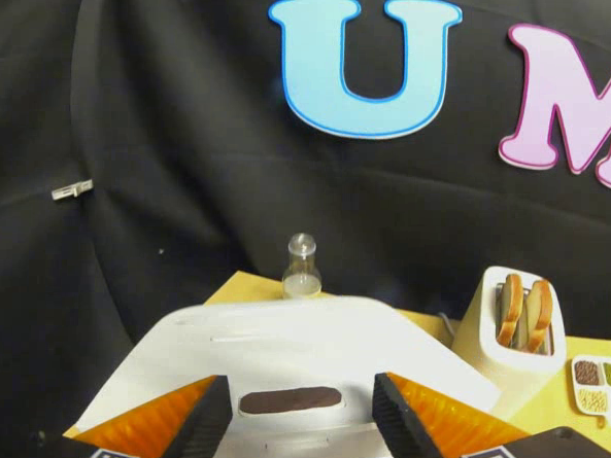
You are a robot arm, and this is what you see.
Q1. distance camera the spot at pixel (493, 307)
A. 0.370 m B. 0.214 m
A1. A.

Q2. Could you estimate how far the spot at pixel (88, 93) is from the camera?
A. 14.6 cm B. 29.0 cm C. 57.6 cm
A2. C.

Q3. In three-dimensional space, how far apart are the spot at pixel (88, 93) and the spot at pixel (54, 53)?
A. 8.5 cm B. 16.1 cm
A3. B.

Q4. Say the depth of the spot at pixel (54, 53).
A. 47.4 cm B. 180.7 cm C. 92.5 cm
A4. A.

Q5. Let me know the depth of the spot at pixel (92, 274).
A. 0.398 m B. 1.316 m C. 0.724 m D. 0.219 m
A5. C.

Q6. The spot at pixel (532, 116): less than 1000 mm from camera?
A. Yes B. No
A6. A.

